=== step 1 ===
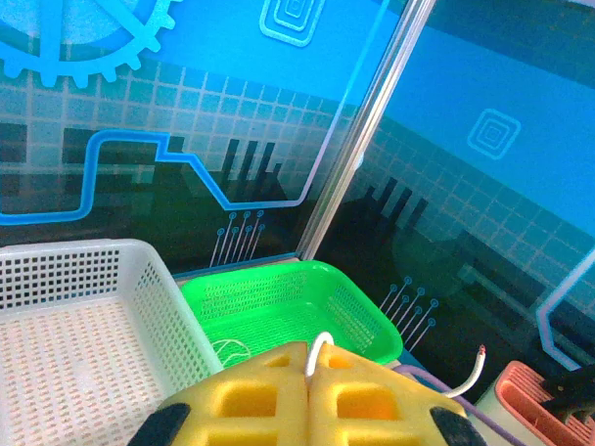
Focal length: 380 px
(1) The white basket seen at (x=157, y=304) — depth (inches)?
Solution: 23.7in, roughly.
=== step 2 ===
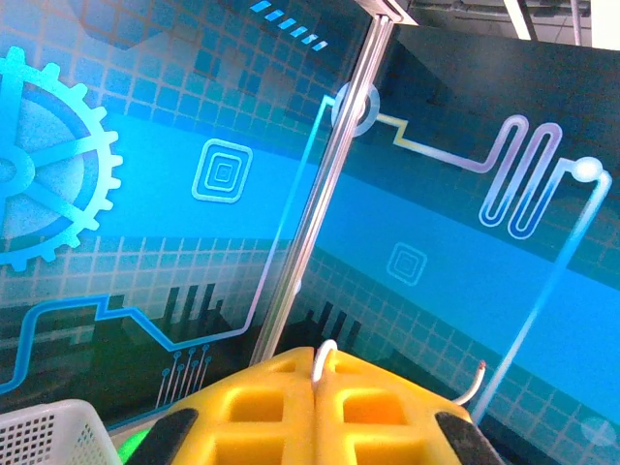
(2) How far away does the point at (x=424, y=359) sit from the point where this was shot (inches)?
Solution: Roughly 30.1in from the viewpoint.
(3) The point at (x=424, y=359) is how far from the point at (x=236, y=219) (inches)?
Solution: ~18.8in
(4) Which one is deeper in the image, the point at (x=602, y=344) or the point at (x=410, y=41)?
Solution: The point at (x=410, y=41) lies farther out.
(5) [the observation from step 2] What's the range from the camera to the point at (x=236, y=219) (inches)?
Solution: Its depth is about 30.4in.
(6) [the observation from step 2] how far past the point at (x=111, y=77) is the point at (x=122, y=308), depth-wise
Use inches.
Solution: It's 6.3in farther away.
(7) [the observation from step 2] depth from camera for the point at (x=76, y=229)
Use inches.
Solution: About 21.6in from the camera.
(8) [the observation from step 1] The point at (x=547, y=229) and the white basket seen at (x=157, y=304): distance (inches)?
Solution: Roughly 25.9in.
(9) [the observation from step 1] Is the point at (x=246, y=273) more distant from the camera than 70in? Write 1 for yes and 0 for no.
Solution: 0
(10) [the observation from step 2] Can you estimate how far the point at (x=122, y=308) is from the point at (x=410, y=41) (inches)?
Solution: Estimated: 30.2in.
